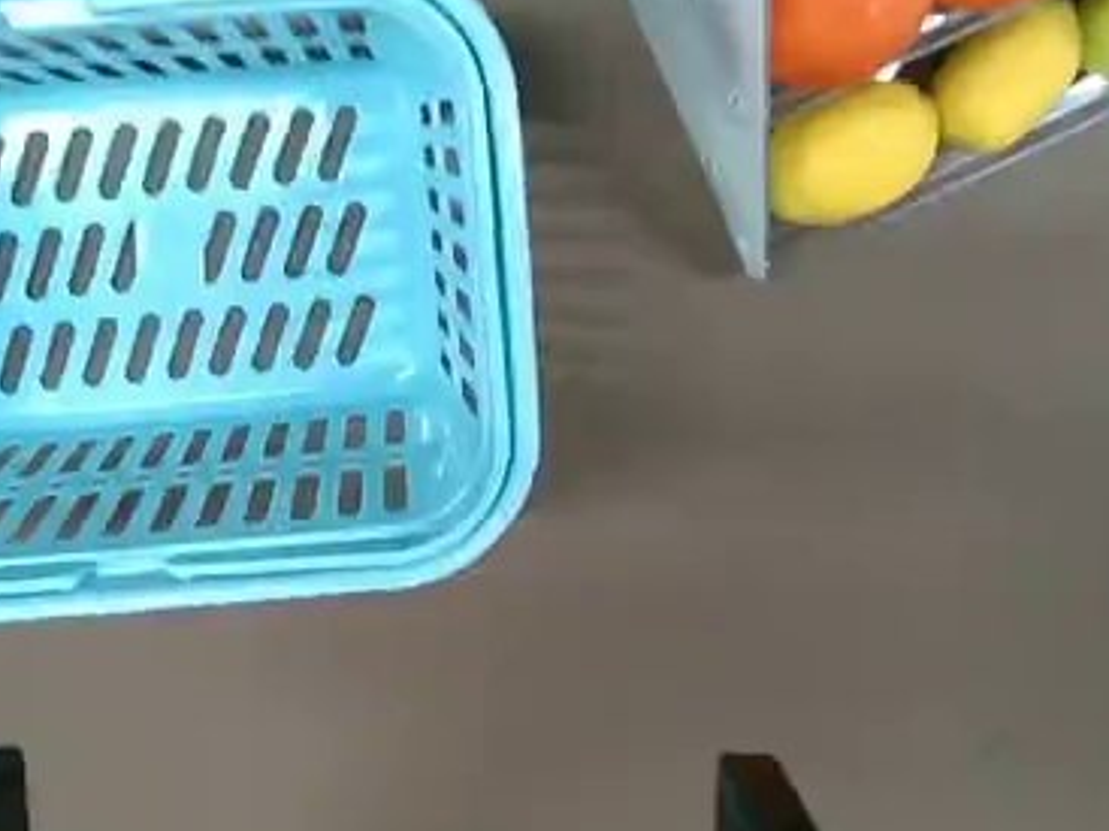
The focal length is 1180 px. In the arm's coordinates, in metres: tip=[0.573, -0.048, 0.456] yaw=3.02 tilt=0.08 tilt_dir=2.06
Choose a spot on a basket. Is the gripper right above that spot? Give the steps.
Basket: at (497, 255)
Going straight down, the gripper lands at: (396, 319)
Offset right in the picture ≈ 0.038 m
Offset up in the picture ≈ 0.046 m
Picture right, in the arm's axes = (cos(yaw), sin(yaw)) = (cos(3.02), sin(3.02)) = (-0.993, 0.121)
Picture up, in the arm's axes = (-sin(yaw), cos(yaw)) = (-0.121, -0.993)
Move = offset right × picture right + offset up × picture up = 0.038 × (-0.993, 0.121) + 0.046 × (-0.121, -0.993) = (-0.043, -0.041) m
Target = tip + move = (0.573, -0.048) + (-0.043, -0.041) = (0.530, -0.089) m
Length of the move = √((-0.043)² + (-0.041)²) = 0.059 m
Lined up (within 0.02 m)? 0.059 ≥ 0.02, so no
